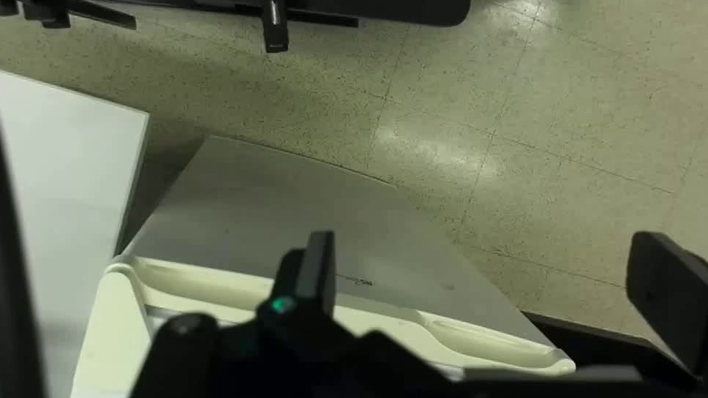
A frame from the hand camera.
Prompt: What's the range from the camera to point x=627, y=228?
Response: Roughly 1.58 meters.

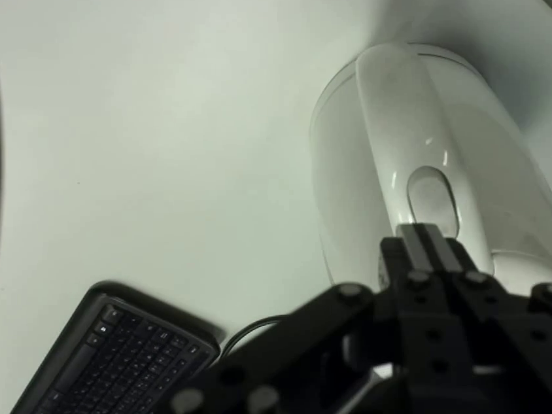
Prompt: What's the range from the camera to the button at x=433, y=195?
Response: Roughly 0.18 meters.

